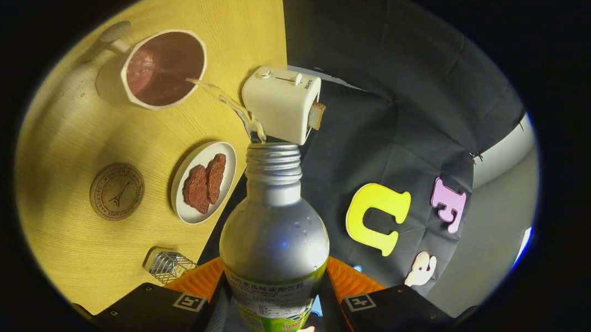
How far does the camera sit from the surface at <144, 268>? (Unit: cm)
21.5 cm

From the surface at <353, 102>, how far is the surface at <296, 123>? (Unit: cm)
54.6 cm

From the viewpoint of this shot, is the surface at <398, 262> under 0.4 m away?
no

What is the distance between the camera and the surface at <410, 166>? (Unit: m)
0.725 m

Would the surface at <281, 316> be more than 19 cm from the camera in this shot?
no

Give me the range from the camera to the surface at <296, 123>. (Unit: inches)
15.8 in

